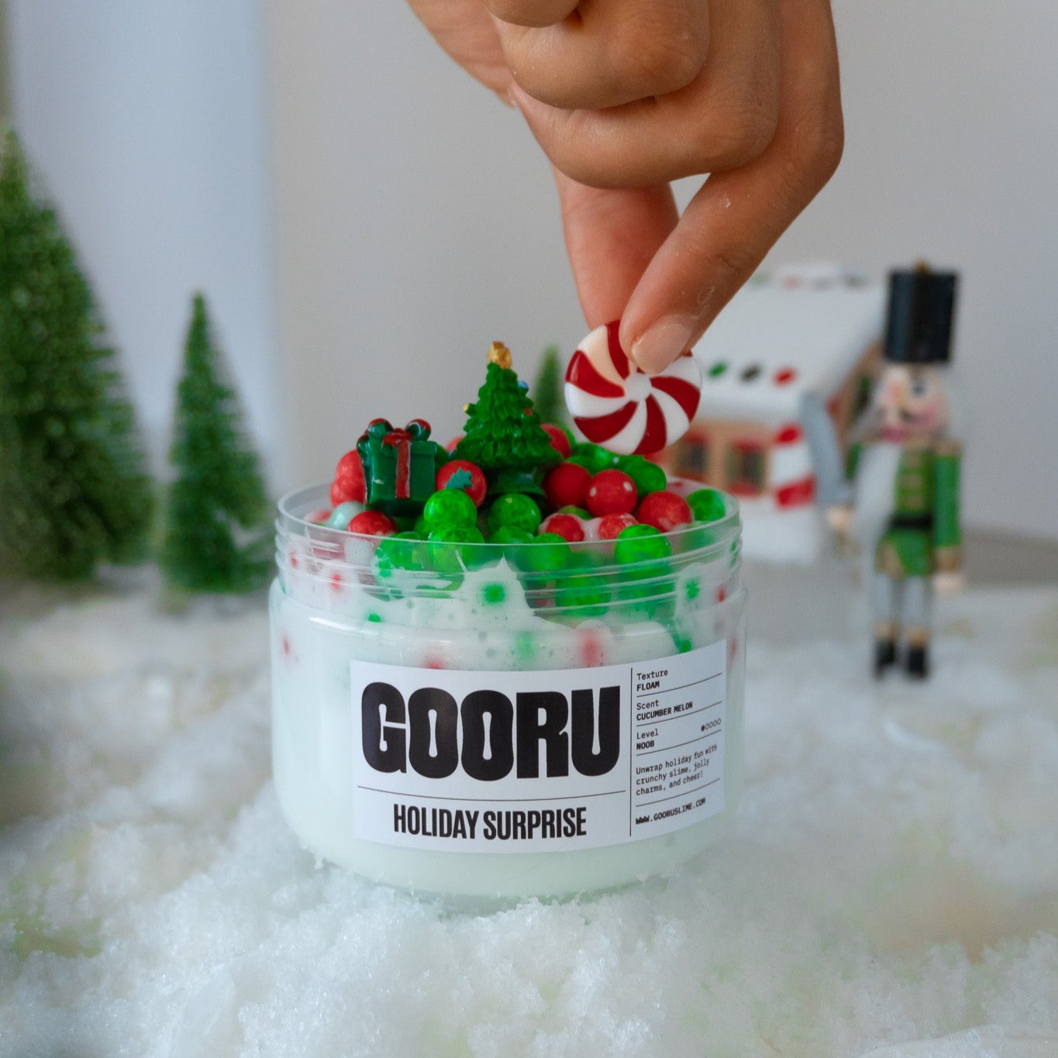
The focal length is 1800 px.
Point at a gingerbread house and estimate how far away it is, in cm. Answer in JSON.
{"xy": [773, 394], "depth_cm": 53.8}
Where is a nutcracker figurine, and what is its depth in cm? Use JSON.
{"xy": [906, 473], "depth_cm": 49.9}
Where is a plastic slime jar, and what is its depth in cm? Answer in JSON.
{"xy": [506, 703], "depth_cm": 33.9}
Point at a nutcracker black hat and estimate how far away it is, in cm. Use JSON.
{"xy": [921, 316], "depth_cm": 49.5}
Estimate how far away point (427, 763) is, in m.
0.342
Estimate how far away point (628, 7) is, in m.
0.301
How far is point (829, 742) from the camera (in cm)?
44.1
